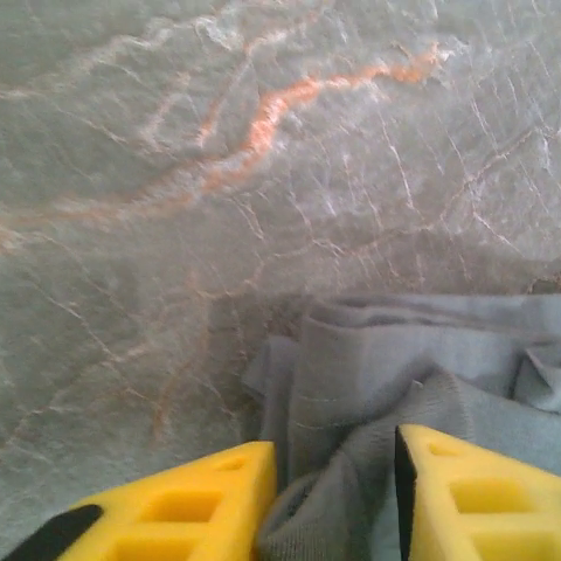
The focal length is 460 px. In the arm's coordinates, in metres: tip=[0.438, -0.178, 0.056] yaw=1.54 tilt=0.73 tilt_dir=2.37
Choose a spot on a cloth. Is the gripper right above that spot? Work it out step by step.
Cloth: pixel (475, 351)
Going straight down, the gripper lands at: (267, 418)
Gap right in the picture ≈ 0.058 m
Gap up in the picture ≈ 0.016 m
Picture right, in the arm's axes = (cos(yaw), sin(yaw)) = (cos(1.54), sin(1.54)) = (0.031, 1.000)
Picture up, in the arm's axes = (-sin(yaw), cos(yaw)) = (-1.000, 0.031)
Move = gap right × picture right + gap up × picture up = 0.058 × (0.031, 1.000) + 0.016 × (-1.000, 0.031) = (-0.014, 0.058) m
Target = tip + move = (0.438, -0.178) + (-0.014, 0.058) = (0.424, -0.120) m
Distance to move = √((-0.014)² + 0.058²) = 0.060 m
Lined up (within 0.02 m)? 0.060 ≥ 0.02, so no
